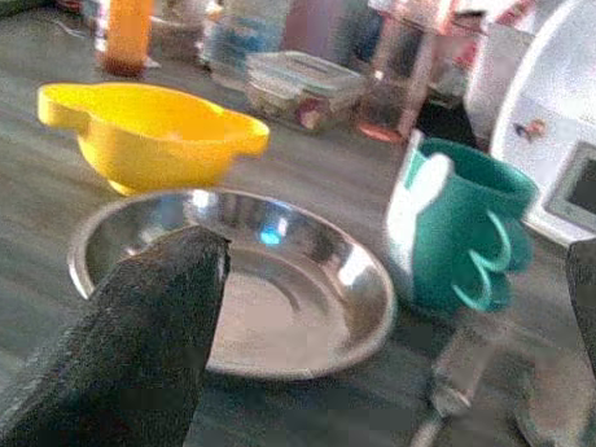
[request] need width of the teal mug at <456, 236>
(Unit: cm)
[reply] 9.0 cm wide.
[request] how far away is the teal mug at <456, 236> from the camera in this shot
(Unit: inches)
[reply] Depth: 11.5 in.
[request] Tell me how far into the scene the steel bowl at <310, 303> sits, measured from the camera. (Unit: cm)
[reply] The camera is 28.9 cm from the steel bowl at <310, 303>.
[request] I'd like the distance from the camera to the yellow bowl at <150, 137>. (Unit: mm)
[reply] Depth: 303 mm.
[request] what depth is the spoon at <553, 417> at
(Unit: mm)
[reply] Roughly 258 mm.
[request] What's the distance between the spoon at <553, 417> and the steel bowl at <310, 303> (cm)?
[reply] Best guess: 13.7 cm.
